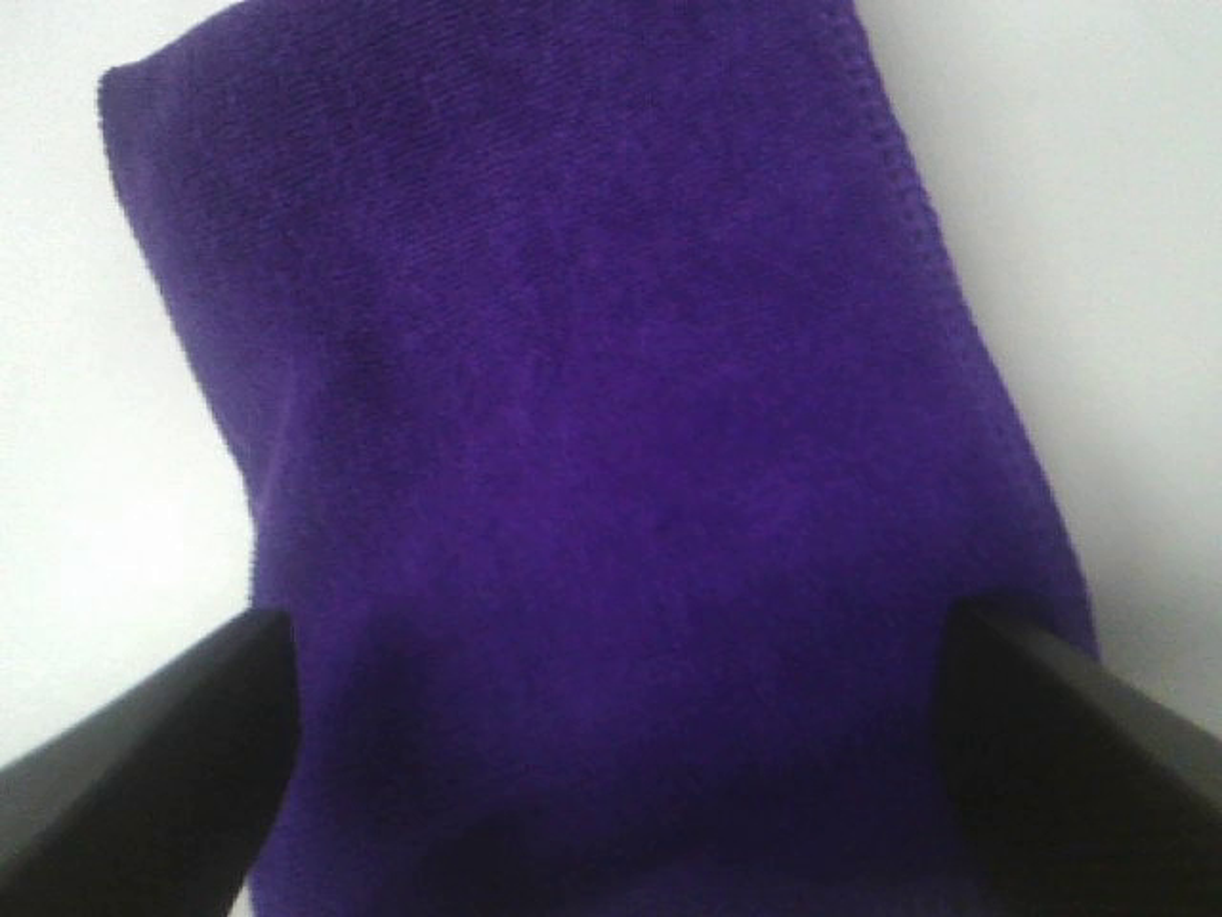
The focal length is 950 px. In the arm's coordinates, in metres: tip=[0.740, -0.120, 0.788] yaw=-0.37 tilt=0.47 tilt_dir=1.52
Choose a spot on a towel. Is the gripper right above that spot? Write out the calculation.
Towel: at (571, 419)
Spot straight below the gripper: (622, 659)
Error right in the image ~ -0.007 m
Error up in the image ~ 0.033 m
Image right, in the arm's axes = (cos(yaw), sin(yaw)) = (cos(-0.37), sin(-0.37)) = (0.932, -0.362)
Image up, in the arm's axes = (-sin(yaw), cos(yaw)) = (0.362, 0.932)
Move = error right * image right + error up * image up = -0.007 * (0.932, -0.362) + 0.033 * (0.362, 0.932) = (0.005, 0.033) m
Target = tip + move = (0.740, -0.120) + (0.005, 0.033) = (0.745, -0.087) m
Distance to move = sqrt(0.005**2 + 0.033**2) = 0.033 m
Lined up (within 0.02 m)? 0.033 >= 0.02, so no
